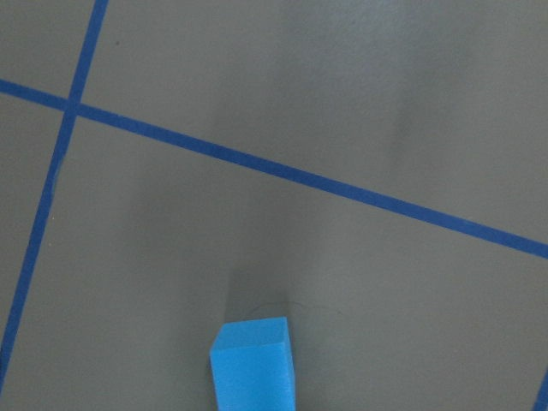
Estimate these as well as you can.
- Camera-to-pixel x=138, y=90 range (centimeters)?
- ~29.8 cm
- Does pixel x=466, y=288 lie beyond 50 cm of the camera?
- no
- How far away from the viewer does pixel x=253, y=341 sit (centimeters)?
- ~26.2 cm
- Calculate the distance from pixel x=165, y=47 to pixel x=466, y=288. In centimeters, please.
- ~28.7 cm
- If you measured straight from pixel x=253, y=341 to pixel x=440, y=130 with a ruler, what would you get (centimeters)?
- ~19.9 cm
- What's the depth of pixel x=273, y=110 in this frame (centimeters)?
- ~29.3 cm
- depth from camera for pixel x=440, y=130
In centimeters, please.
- ~28.6 cm
